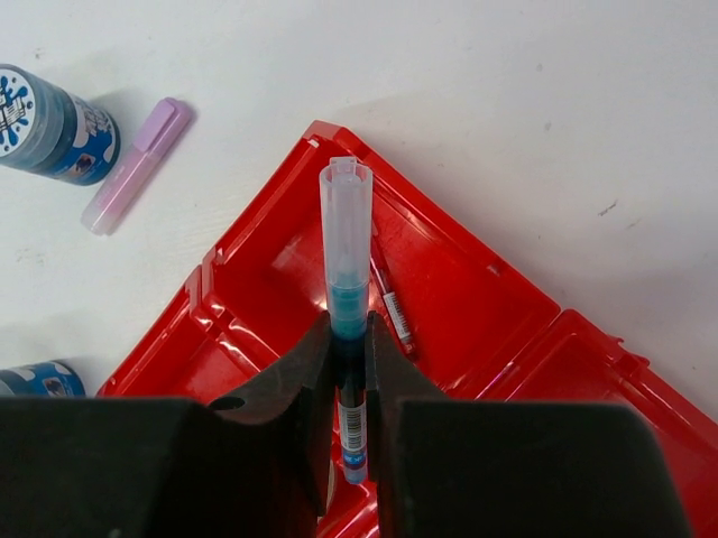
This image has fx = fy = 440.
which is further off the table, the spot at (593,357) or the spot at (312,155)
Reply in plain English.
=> It's the spot at (593,357).
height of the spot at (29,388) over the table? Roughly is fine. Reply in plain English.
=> Its height is 40 mm.
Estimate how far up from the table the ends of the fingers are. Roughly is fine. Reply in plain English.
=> The drop is 148 mm.
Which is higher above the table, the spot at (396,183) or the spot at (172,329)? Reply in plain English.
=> The spot at (396,183) is higher.
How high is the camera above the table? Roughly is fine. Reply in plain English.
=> The camera is at 294 mm.
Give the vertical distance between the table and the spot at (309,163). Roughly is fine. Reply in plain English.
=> Its height is 39 mm.
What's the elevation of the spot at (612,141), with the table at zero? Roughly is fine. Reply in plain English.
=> It's 0 mm up.
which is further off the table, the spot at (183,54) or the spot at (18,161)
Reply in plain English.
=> It's the spot at (18,161).
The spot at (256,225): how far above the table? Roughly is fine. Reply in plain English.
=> It's 37 mm up.
